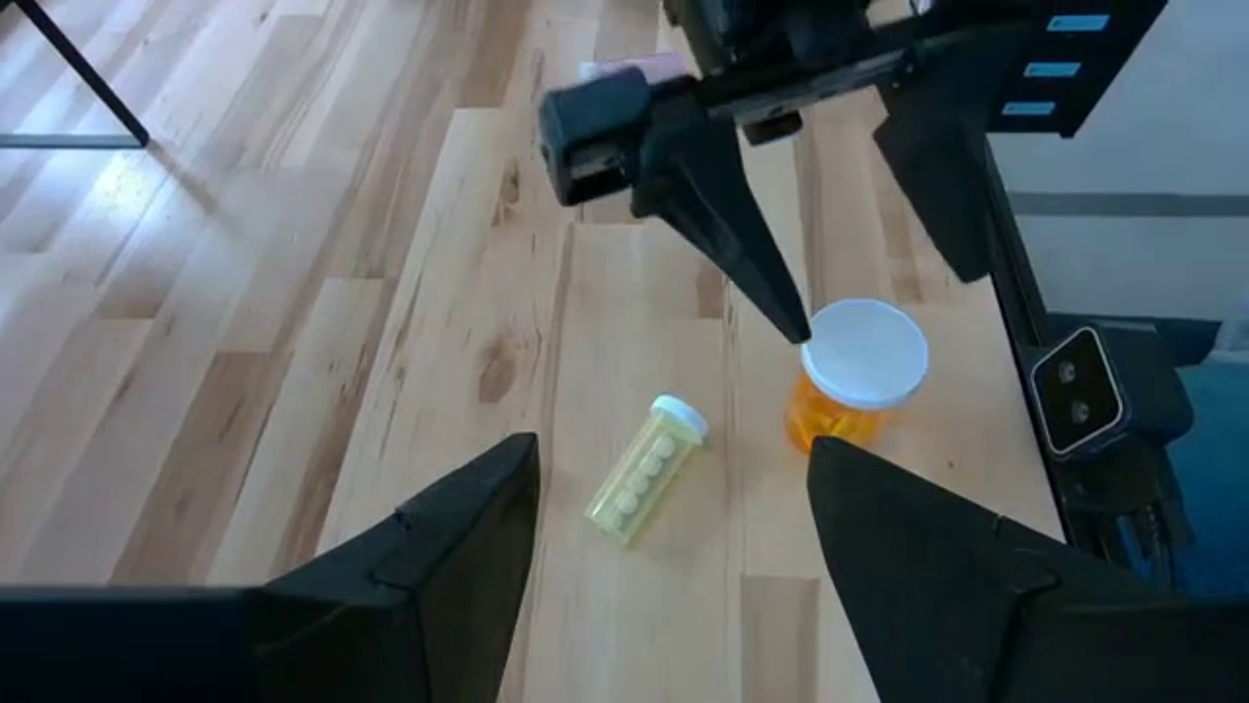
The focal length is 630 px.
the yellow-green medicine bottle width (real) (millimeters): 24
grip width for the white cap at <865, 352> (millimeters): 45
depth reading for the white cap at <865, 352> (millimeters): 233
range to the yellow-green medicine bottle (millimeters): 290
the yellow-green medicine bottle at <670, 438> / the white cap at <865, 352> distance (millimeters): 97
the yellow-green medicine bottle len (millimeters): 64
